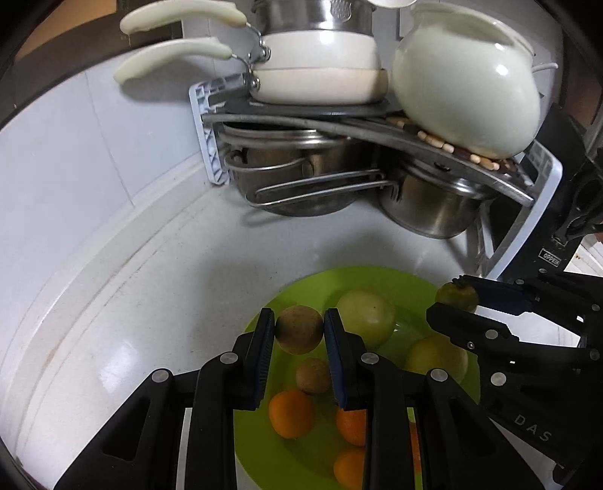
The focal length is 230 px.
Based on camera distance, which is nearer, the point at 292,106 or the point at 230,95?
the point at 292,106

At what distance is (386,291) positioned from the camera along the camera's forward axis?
199 mm

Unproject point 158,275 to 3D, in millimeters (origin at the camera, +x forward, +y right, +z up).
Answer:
(235, -163, -23)

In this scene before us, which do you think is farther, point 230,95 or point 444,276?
point 230,95

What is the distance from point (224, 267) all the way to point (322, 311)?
0.118 metres

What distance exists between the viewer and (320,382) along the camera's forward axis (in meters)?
0.140

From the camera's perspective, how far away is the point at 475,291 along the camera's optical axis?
0.376 ft

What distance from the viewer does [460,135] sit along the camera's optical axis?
135mm

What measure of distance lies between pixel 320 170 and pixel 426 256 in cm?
15.7

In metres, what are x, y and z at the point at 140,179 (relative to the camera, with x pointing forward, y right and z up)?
(0.239, -0.208, 0.099)

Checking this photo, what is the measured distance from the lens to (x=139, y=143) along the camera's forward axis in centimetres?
21.4

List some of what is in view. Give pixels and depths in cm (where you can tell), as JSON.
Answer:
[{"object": "pale green jug", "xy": [463, 83]}, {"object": "lime green plate", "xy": [264, 444], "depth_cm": 11.8}, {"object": "small brown round fruit", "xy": [299, 328], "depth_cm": 11.4}, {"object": "white rack", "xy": [209, 132], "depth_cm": 26.1}]

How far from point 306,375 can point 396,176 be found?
0.734ft

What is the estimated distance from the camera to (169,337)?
0.187m

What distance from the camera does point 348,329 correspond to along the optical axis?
0.155 m

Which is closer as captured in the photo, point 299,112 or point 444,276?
point 299,112

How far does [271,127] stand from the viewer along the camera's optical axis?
20.8 cm

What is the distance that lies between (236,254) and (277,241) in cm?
5.0
